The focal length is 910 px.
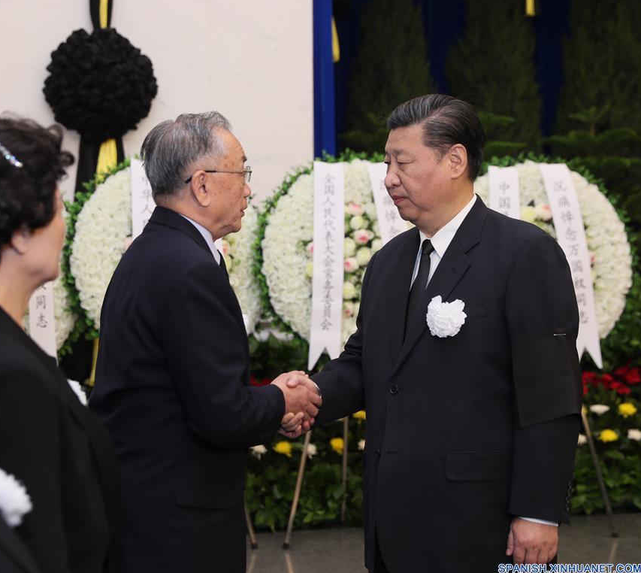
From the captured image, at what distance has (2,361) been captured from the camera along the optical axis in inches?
49.1

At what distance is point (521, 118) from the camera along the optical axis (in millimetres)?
7156

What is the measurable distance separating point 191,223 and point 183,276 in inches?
9.2

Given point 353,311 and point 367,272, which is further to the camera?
point 353,311

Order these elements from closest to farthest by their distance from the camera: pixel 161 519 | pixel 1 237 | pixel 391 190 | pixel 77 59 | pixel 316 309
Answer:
pixel 1 237 < pixel 161 519 < pixel 391 190 < pixel 316 309 < pixel 77 59

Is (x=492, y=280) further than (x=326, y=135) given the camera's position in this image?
No

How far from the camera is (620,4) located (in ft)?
23.4

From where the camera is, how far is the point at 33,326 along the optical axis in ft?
12.6

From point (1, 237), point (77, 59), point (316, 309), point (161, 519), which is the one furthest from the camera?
point (77, 59)

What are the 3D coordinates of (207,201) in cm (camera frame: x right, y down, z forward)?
(-28, -21, 223)

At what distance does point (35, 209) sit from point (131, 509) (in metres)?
0.91

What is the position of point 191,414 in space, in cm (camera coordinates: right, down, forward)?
(-29, 28, 203)

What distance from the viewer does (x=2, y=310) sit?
1336 mm

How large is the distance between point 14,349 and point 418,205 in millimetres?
1334

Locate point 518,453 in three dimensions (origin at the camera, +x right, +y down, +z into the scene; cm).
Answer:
(46, 39, 211)

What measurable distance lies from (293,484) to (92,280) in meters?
1.43

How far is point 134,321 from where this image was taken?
6.70ft

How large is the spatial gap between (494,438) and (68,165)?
1197mm

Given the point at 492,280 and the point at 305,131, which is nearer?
the point at 492,280

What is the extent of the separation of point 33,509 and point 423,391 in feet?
3.81

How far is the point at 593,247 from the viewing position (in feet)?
13.5

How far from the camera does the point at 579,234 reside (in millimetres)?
4039

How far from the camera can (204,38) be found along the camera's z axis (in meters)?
4.90
